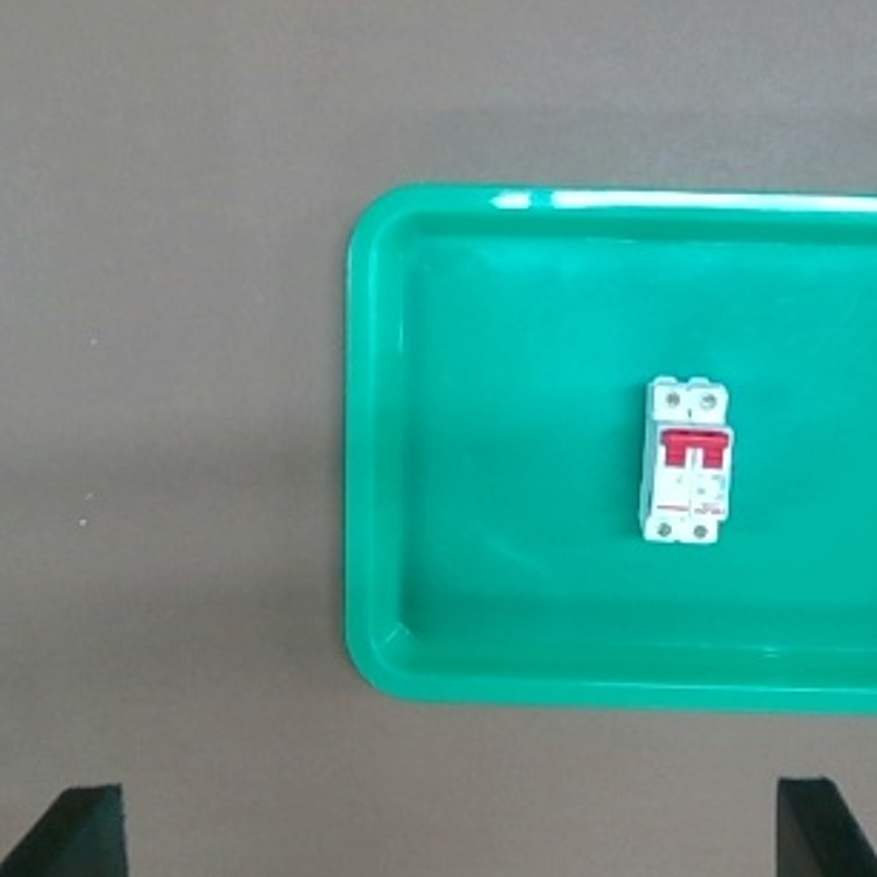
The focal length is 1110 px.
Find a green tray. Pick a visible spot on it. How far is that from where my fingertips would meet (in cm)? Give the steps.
Where the fingertips would meet: at (451, 801), depth ≈ 16.4 cm
Green tray: at (512, 321), depth ≈ 57.8 cm
Ahead = object depth - fingertip depth = 57.8 - 16.4 = 41.4 cm
Right of the fingertips ≈ 0.5 cm
Down from the fingertips ≈ -10.0 cm
Straight-line distance = sqrt(ahead^2 + right^2 + down^2) = sqrt(41.4^2 + 0.5^2 + (-10.0)^2) = 42.6 cm
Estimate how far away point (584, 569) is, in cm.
59.1
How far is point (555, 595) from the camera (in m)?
0.59
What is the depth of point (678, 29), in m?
0.56
